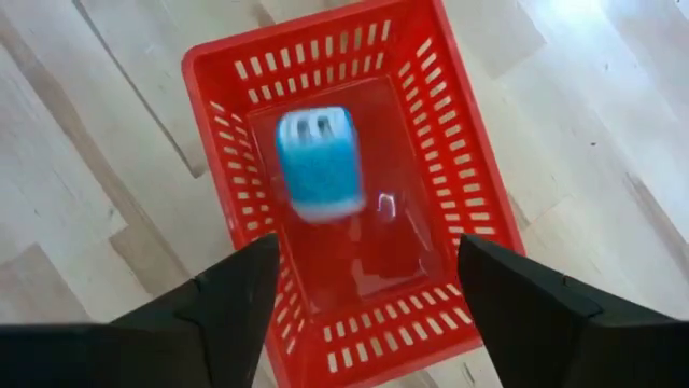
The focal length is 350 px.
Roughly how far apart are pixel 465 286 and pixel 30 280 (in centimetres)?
22.3

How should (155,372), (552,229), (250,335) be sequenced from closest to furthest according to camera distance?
(155,372) < (250,335) < (552,229)

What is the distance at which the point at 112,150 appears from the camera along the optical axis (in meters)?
0.20

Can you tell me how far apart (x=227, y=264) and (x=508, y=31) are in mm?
227

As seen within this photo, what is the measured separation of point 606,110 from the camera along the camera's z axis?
0.23 metres

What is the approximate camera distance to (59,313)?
18.7 cm

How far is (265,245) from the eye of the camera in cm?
9.4

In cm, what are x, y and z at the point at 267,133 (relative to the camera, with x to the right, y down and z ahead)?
(-4.0, -3.1, 18.7)

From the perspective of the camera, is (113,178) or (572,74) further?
(572,74)

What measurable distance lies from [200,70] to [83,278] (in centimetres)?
14.4

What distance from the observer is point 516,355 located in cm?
7.9

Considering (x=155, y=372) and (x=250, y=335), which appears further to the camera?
(x=250, y=335)

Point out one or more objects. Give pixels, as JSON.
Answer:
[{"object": "blue-and-white plug", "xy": [320, 162]}, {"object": "red basket", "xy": [431, 129]}]

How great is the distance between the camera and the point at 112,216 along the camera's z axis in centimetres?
19.3

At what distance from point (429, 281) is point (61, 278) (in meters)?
0.20

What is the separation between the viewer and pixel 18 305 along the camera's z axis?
0.19m

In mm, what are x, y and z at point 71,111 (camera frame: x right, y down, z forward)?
(-153, -45, 194)

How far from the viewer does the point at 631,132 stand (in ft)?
0.75
